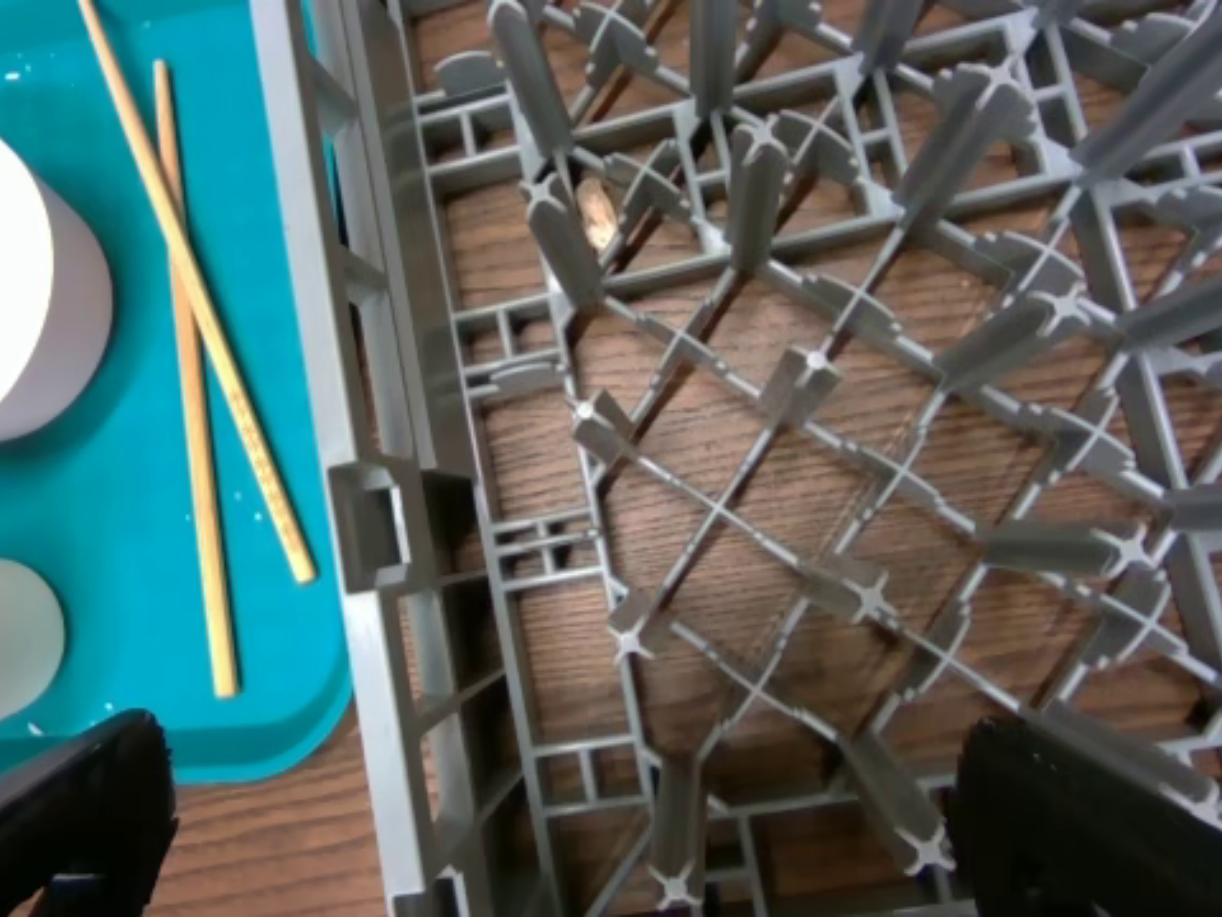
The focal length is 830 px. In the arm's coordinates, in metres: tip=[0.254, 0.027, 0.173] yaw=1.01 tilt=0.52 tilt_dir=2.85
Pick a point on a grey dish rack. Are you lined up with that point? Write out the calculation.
Grey dish rack: at (1215, 156)
Where the gripper would land: (634, 618)
Offset right in the image ~ 0.172 m
Offset up in the image ~ 0.138 m
Image right, in the arm's axes = (cos(yaw), sin(yaw)) = (cos(1.01), sin(1.01)) = (0.532, 0.847)
Image up, in the arm's axes = (-sin(yaw), cos(yaw)) = (-0.847, 0.532)
Move = offset right * image right + offset up * image up = 0.172 * (0.532, 0.847) + 0.138 * (-0.847, 0.532) = (-0.025, 0.219) m
Goal = tip + move = (0.254, 0.027) + (-0.025, 0.219) = (0.229, 0.246) m
Length of the move = sqrt((-0.025)**2 + 0.219**2) = 0.220 m
Lined up (within 0.02 m)? 0.220 >= 0.02, so no
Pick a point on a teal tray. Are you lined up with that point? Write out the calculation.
Teal tray: at (67, 500)
Where the gripper would land: (634, 618)
Offset right in the image ~ -0.218 m
Offset up in the image ~ 0.032 m
Image right, in the arm's axes = (cos(yaw), sin(yaw)) = (cos(1.01), sin(1.01)) = (0.532, 0.847)
Image up, in the arm's axes = (-sin(yaw), cos(yaw)) = (-0.847, 0.532)
Move = offset right * image right + offset up * image up = -0.218 * (0.532, 0.847) + 0.032 * (-0.847, 0.532) = (-0.143, -0.168) m
Goal = tip + move = (0.254, 0.027) + (-0.143, -0.168) = (0.111, -0.141) m
Length of the move = sqrt((-0.143)**2 + (-0.168)**2) = 0.221 m
Lined up (within 0.02 m)? 0.221 >= 0.02, so no
